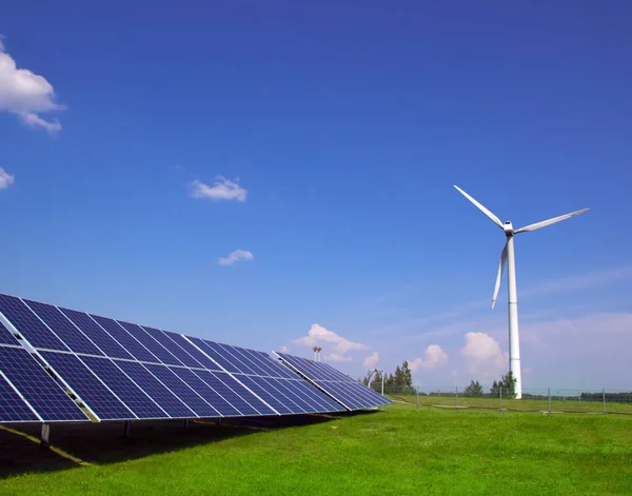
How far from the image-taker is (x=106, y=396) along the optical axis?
19.0 metres

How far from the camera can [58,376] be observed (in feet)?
60.0

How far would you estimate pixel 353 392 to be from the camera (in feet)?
146

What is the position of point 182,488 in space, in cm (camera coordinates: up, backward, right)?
(-740, -1691, -410)

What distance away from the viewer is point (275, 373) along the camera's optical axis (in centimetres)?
3784

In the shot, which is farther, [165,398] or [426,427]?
[426,427]

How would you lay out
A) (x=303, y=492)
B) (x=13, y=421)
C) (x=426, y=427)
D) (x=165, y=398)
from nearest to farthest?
(x=13, y=421) < (x=303, y=492) < (x=165, y=398) < (x=426, y=427)

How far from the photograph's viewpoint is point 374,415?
4019 cm

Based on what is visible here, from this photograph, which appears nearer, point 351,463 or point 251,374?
point 351,463

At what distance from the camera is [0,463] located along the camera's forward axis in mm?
17516

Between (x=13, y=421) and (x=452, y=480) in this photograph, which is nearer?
(x=13, y=421)

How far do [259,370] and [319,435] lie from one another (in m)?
7.81

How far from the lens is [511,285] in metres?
65.8

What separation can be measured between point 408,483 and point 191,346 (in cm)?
1707

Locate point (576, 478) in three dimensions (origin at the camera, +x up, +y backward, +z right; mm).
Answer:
(-8924, -21234, 10086)

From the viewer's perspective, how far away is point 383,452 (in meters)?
25.2

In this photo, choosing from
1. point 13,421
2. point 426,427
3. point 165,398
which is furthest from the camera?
point 426,427

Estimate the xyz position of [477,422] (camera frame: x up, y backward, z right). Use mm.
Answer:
(-11120, -34906, 10283)

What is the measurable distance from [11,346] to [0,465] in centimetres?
373

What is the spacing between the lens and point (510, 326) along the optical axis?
65.3 m

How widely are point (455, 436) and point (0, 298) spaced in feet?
76.0

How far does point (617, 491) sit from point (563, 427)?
45.3 ft

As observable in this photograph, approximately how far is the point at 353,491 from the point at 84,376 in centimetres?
1015
